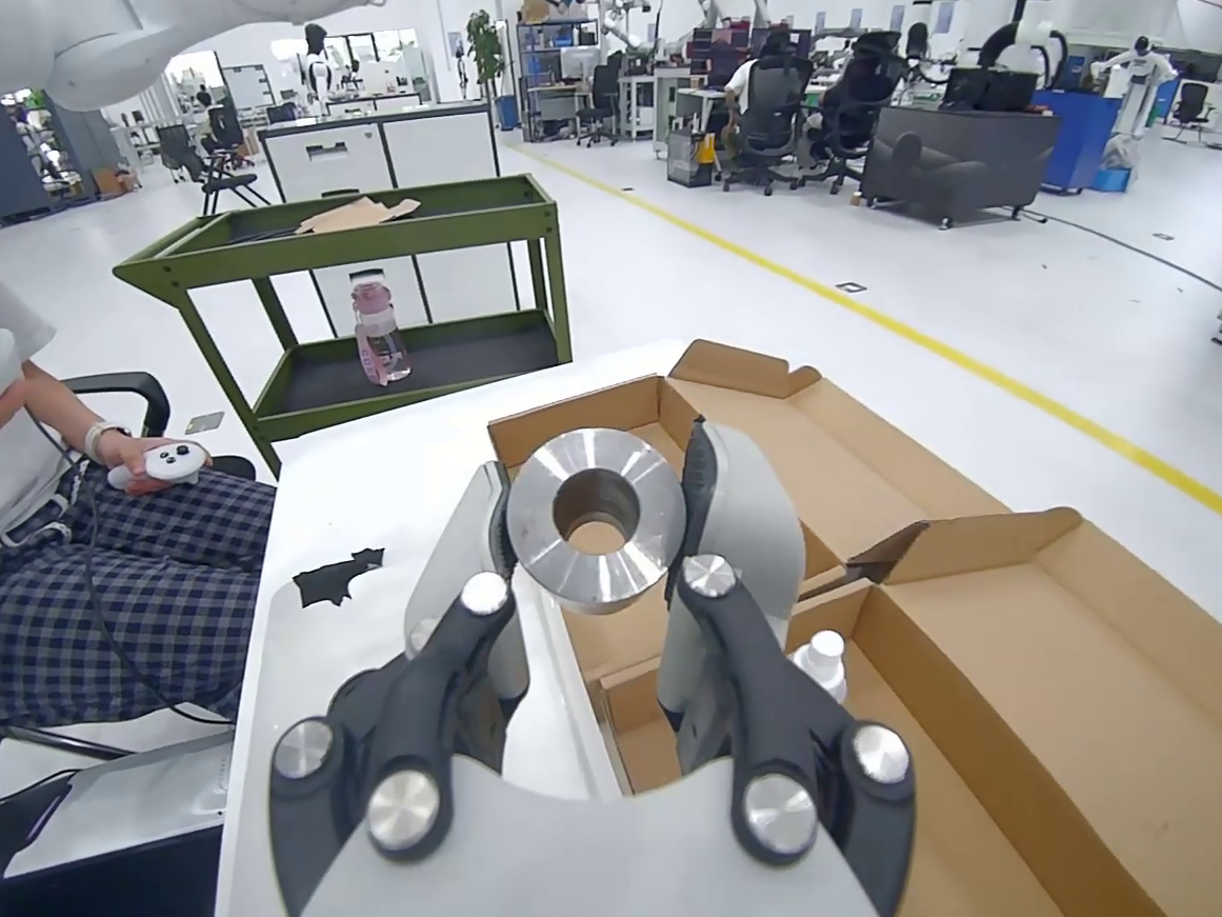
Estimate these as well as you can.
<question>Could you estimate how far the metal bushing at (605, 475) is from the camera, in cm? Leave out the unit.</question>
<answer>11.6</answer>
<question>need width of the metal bushing at (605, 475)
(Unit: cm) Leave out the unit.</question>
<answer>3.9</answer>
